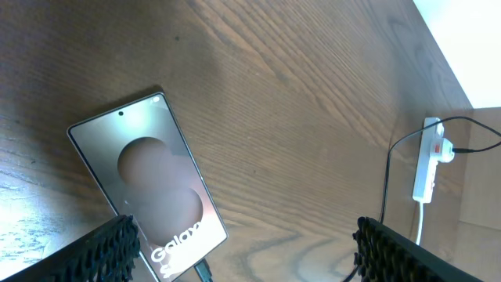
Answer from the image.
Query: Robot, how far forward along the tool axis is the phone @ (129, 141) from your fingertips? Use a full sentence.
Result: Only counting the approach direction, the phone @ (129, 141) is forward of the fingertip plane by 11.2 cm.
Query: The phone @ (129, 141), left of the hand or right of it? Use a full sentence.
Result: Relative to the end effector, the phone @ (129, 141) falls on the left.
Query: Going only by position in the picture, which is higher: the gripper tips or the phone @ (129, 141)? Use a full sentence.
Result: In the picture, the phone @ (129, 141) appears higher than the gripper tips.
